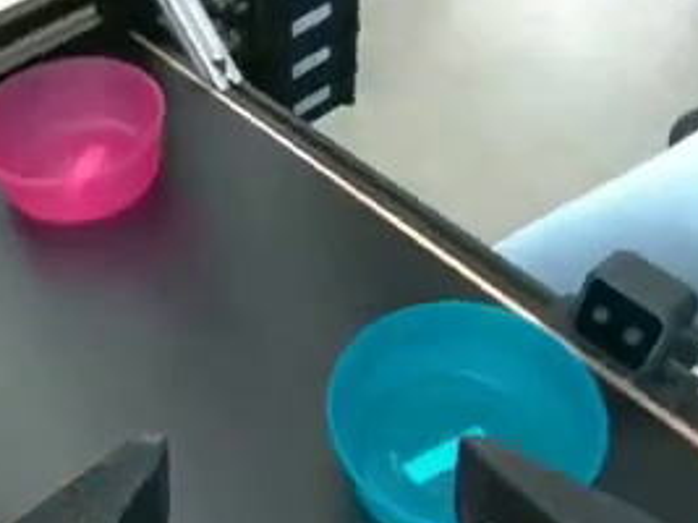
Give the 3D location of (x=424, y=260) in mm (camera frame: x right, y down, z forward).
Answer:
(41, 0, 492)

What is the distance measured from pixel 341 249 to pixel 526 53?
1.661 metres

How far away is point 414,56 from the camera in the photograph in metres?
2.026

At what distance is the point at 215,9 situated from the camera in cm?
70.0

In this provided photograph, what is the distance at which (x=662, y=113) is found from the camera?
1.898 meters

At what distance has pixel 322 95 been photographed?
0.828 meters

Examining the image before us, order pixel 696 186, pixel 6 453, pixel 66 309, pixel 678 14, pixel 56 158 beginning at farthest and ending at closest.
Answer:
pixel 678 14
pixel 696 186
pixel 56 158
pixel 66 309
pixel 6 453

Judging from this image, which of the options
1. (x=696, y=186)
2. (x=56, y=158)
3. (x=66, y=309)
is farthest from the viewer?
(x=696, y=186)

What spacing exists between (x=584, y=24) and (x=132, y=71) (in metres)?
1.786

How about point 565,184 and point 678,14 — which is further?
point 678,14

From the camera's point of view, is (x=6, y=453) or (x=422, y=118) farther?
(x=422, y=118)

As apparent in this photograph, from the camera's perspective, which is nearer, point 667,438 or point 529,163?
point 667,438

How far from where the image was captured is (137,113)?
53.8cm

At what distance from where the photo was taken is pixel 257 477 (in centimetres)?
39.5

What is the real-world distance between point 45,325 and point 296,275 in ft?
0.468

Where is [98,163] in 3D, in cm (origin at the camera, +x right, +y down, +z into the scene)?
(-16.4, -6.4, 54.2)

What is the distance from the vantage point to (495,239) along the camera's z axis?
1.632 metres

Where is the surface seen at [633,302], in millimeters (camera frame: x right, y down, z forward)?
(130, 20, 410)

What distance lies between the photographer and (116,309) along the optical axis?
1.507ft

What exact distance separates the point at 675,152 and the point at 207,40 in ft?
1.512

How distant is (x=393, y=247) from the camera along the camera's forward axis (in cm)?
49.7

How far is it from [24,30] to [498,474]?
2.035 feet

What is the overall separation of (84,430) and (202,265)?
0.122m
